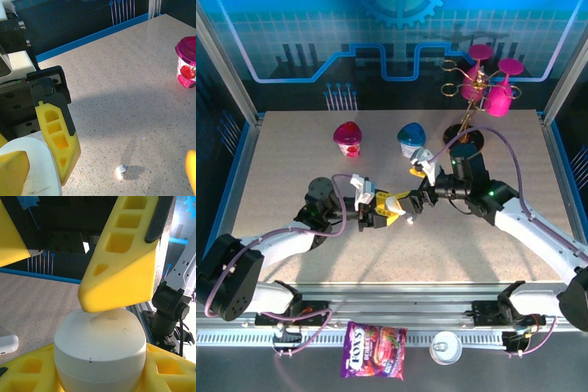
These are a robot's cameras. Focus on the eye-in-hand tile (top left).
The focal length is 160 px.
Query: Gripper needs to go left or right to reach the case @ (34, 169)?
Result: left
